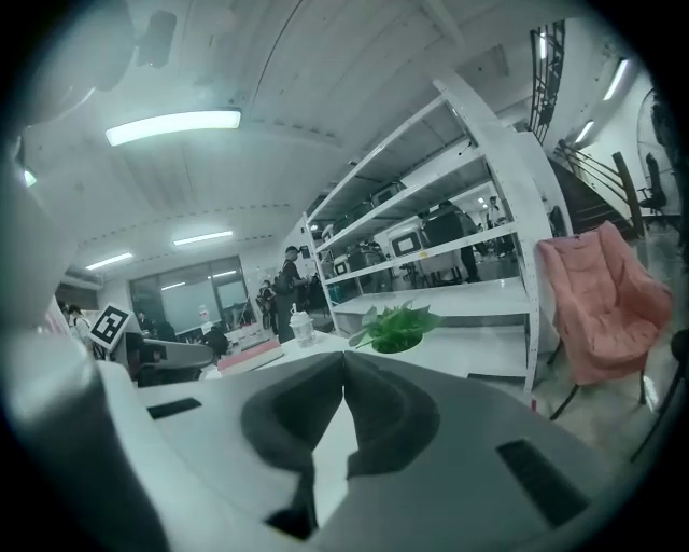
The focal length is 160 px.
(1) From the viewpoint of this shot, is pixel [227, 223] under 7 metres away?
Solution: yes
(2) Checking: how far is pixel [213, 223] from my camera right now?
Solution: approx. 2.81 metres
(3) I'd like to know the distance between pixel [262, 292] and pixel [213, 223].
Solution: approx. 1.87 metres
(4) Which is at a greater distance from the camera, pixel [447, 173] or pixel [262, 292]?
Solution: pixel [262, 292]
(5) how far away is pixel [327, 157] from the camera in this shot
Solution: approx. 2.22 metres
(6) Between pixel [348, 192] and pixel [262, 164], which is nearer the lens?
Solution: pixel [348, 192]
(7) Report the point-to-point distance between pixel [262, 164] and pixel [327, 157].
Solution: approx. 0.99 metres
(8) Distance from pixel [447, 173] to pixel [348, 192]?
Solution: approx. 1.04 metres
